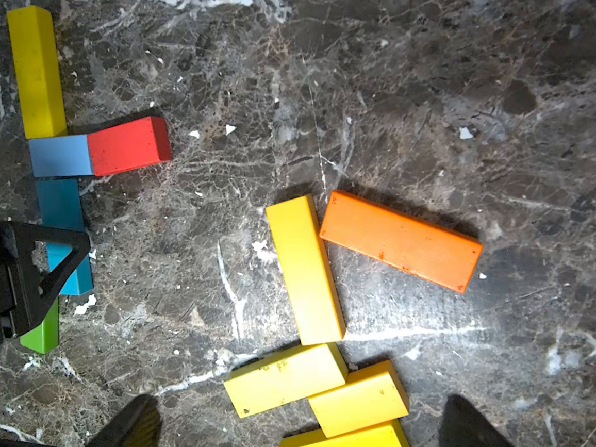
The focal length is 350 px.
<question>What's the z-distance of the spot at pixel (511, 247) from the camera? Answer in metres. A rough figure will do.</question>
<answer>0.20 metres.</answer>
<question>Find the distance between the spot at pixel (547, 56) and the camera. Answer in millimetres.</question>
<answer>176 millimetres.</answer>
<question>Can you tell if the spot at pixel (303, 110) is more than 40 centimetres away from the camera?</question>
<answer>No.</answer>
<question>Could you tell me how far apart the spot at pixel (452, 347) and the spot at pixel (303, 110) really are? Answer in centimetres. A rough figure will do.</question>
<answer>17 centimetres.</answer>
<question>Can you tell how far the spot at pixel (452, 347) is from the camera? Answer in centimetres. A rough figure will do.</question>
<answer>22 centimetres.</answer>
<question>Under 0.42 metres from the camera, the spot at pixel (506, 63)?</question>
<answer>Yes.</answer>
